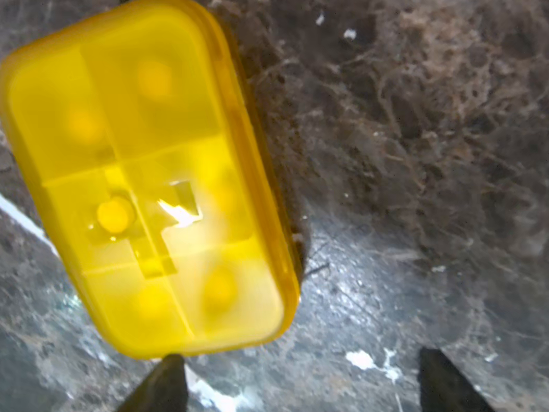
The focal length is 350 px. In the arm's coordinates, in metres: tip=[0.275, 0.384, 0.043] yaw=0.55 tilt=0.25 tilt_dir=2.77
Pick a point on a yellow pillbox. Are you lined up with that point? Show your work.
Yellow pillbox: at (146, 174)
Where the gripper would land: (319, 300)
Error right in the picture ~ -0.048 m
Error up in the picture ~ 0.047 m
Picture right, in the arm's axes = (cos(yaw), sin(yaw)) = (cos(0.55), sin(0.55)) = (0.853, 0.523)
Picture up, in the arm's axes = (-sin(yaw), cos(yaw)) = (-0.523, 0.853)
Move = error right * picture right + error up * picture up = -0.048 * (0.853, 0.523) + 0.047 * (-0.523, 0.853) = (-0.066, 0.015) m
Goal = tip + move = (0.275, 0.384) + (-0.066, 0.015) = (0.209, 0.399) m
Length of the move = sqrt((-0.066)**2 + 0.015**2) = 0.068 m
Lined up (within 0.02 m)? 0.068 >= 0.02, so no
